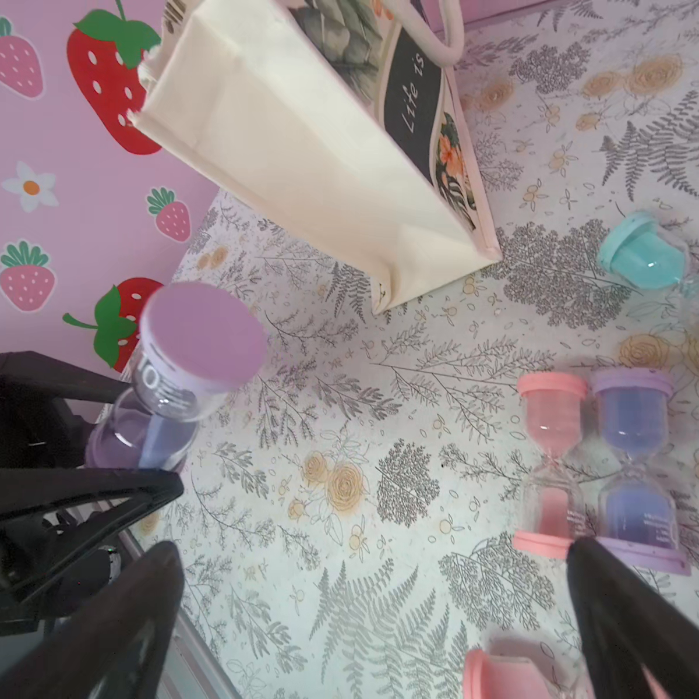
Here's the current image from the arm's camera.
Input: Which side of the image centre is crowded by the pink hourglass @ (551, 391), left or right?
Output: right
Input: If a wipe transition reveals the image starting from the right edge, is the gripper revealed before or after the pink hourglass?
Output: after
